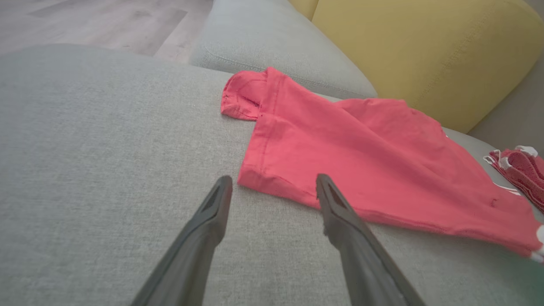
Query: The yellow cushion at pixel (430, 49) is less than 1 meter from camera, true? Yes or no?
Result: yes
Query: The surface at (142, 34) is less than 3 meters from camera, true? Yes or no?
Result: yes
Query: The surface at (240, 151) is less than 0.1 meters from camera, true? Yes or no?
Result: no
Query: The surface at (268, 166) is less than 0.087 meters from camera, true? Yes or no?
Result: no
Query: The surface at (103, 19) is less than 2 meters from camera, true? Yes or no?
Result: yes
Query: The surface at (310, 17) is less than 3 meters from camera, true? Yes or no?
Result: yes
